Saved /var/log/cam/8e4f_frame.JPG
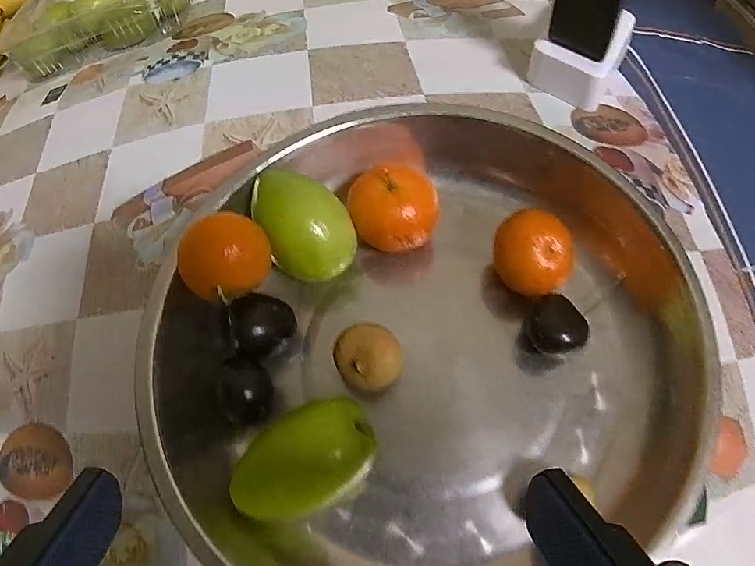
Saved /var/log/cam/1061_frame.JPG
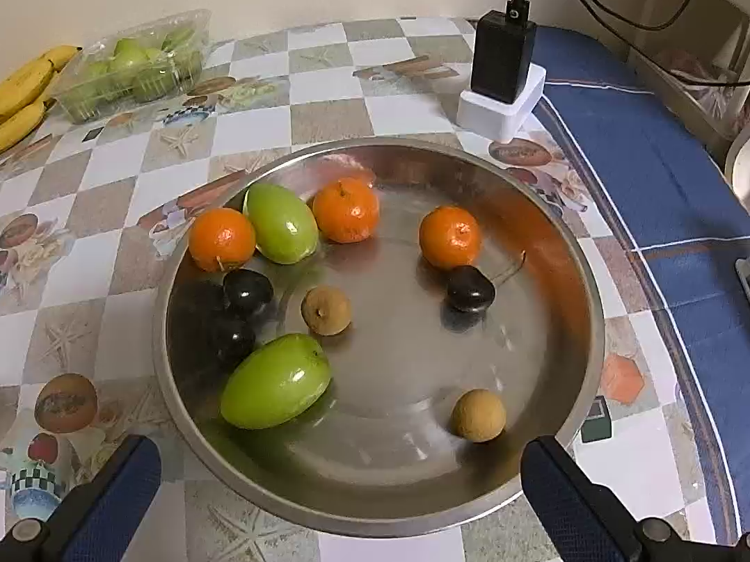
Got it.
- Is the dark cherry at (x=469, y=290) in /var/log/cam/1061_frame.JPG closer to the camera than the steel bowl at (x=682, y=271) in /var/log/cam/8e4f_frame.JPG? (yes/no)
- no
